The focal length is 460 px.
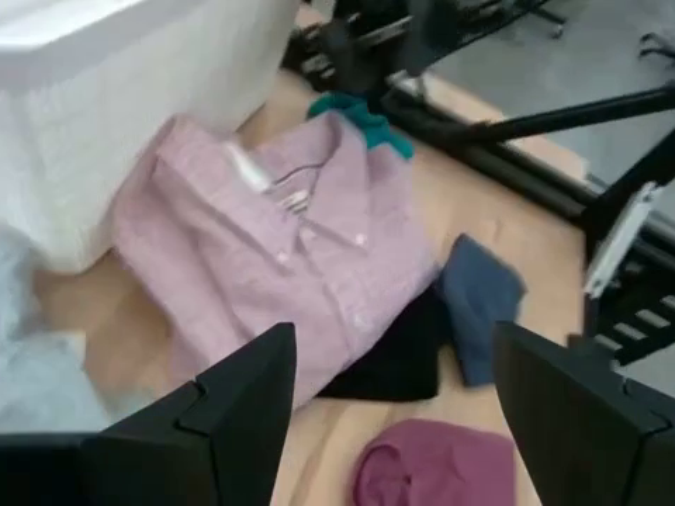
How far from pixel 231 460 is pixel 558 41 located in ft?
13.843

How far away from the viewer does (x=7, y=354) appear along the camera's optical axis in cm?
26.2

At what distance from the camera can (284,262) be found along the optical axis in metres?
0.339

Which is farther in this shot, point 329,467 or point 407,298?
point 407,298

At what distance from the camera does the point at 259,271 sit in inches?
12.84

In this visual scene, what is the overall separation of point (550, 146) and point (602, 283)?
261 millimetres

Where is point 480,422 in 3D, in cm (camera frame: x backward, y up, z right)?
(-40.0, -15.1, 12.7)

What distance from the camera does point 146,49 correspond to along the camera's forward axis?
0.265m

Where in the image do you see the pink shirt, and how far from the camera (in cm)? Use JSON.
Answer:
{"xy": [288, 224], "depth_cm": 36.2}

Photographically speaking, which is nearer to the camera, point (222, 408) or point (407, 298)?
point (222, 408)

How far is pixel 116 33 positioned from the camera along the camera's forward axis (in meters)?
0.233

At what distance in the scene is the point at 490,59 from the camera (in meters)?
2.964

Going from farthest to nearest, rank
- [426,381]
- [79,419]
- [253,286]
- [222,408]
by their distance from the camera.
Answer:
[426,381]
[253,286]
[79,419]
[222,408]

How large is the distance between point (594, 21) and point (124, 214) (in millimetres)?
4887

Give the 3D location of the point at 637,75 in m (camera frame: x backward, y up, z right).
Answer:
(-3.635, 1.453, 2.451)

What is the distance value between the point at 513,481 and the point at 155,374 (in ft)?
0.970

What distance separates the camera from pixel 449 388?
410 millimetres

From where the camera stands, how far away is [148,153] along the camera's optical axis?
1.092ft
